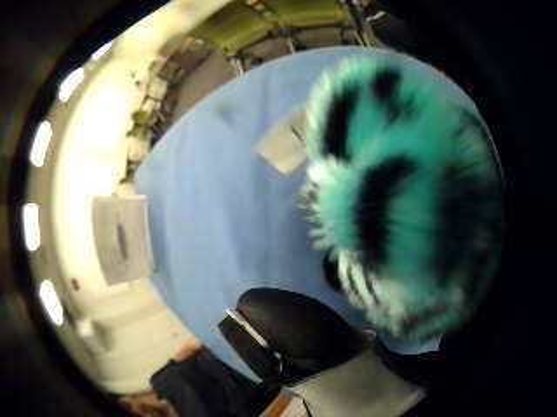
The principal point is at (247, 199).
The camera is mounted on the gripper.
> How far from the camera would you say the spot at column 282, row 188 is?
It's roughly 9.1 centimetres from the lens.
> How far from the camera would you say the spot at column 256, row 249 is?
It's roughly 10.3 centimetres from the lens.
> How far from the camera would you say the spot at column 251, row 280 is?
It's roughly 10.5 centimetres from the lens.
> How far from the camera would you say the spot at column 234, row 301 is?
It's roughly 11.8 centimetres from the lens.
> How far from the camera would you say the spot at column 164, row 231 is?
It's roughly 22.6 centimetres from the lens.
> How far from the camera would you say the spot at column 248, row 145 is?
It's roughly 11.0 centimetres from the lens.
